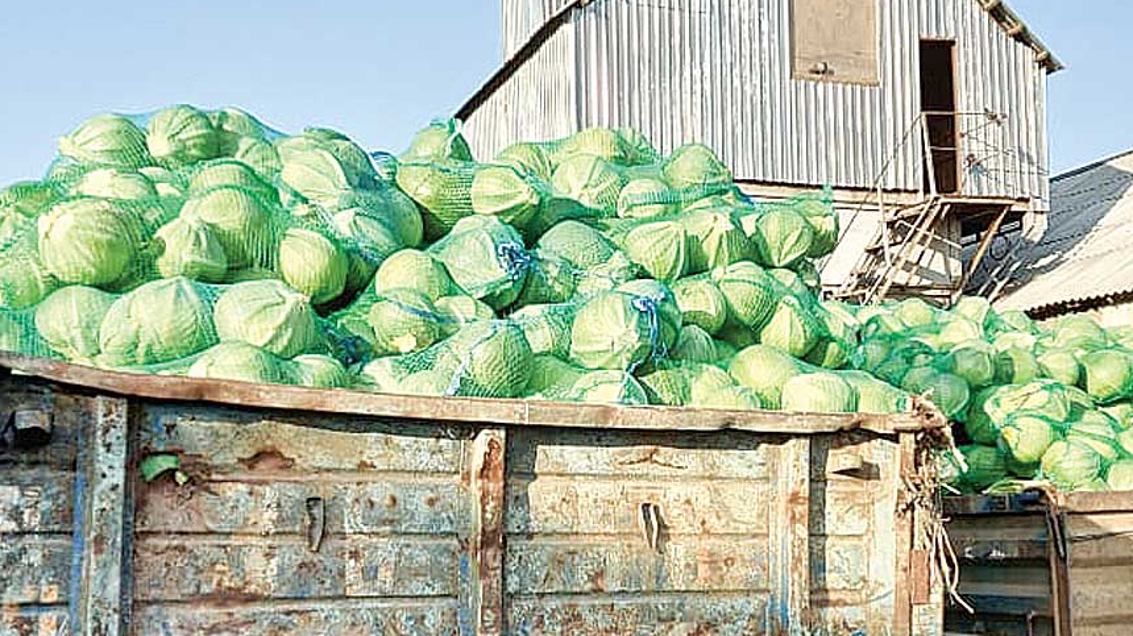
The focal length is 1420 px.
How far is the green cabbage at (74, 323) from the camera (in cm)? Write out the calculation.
Endpoints: (34, 309), (109, 308)
True size ~ 23.7 cm
Size in pixels = sqrt((109 - 34)**2 + (309 - 308)**2) = 75 px
Depth = focal length * true size / size in pixels = 1420 * 23.7 / 75 = 448.7 cm
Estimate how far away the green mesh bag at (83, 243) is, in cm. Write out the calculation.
Endpoints: (37, 243), (142, 243)
True size ~ 34.8 cm
Size in pixels = 142 - 37 = 105 px
Depth = focal length * true size / size in pixels = 1420 * 34.8 / 105 = 470.6 cm
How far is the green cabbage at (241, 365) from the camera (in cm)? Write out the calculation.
Endpoints: (188, 367), (284, 376)
True size ~ 29.3 cm
Size in pixels = sqrt((284 - 188)**2 + (376 - 367)**2) = 96 px
Depth = focal length * true size / size in pixels = 1420 * 29.3 / 96 = 433.4 cm
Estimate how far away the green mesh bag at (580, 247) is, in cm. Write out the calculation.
Endpoints: (542, 234), (614, 255)
True size ~ 30.3 cm
Size in pixels = sqrt((614 - 542)**2 + (255 - 234)**2) = 75 px
Depth = focal length * true size / size in pixels = 1420 * 30.3 / 75 = 573.7 cm
